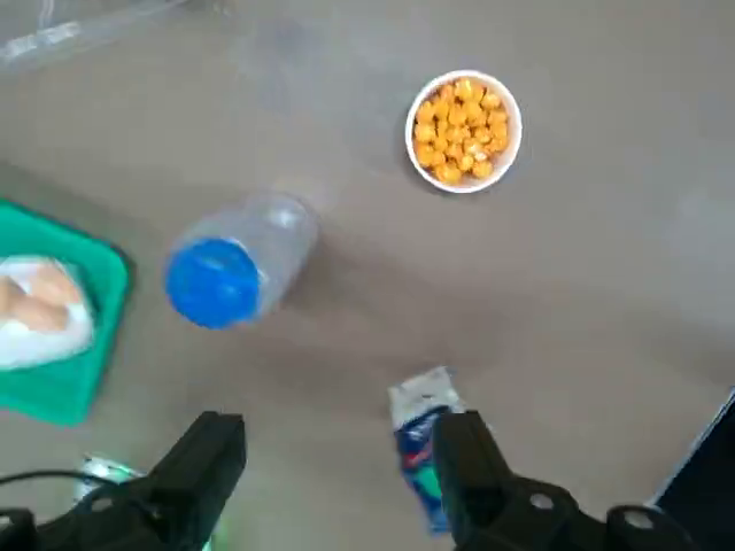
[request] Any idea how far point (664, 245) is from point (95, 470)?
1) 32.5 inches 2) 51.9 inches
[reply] 1) 32.5 inches
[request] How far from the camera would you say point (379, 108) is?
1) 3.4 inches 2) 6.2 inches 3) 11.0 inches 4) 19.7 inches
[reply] 4) 19.7 inches
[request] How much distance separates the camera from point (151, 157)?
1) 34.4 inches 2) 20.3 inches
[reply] 2) 20.3 inches
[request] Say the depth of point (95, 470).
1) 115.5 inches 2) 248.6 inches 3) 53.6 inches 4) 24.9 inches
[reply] 4) 24.9 inches
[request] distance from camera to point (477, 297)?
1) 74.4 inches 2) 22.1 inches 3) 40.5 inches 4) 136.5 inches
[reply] 2) 22.1 inches
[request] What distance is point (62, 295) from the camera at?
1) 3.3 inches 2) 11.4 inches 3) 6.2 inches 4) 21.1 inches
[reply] 4) 21.1 inches
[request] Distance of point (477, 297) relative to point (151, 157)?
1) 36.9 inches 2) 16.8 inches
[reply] 2) 16.8 inches
